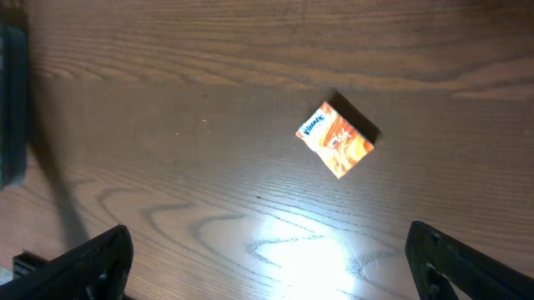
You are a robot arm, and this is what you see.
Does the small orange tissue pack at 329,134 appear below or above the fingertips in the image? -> The small orange tissue pack at 329,134 appears above the fingertips in the image.
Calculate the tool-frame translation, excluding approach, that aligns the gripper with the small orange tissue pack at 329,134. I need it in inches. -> It's 2.7 inches to the right and 1.5 inches down in the gripper's frame.
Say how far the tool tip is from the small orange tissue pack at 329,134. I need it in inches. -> It's 8.6 inches.
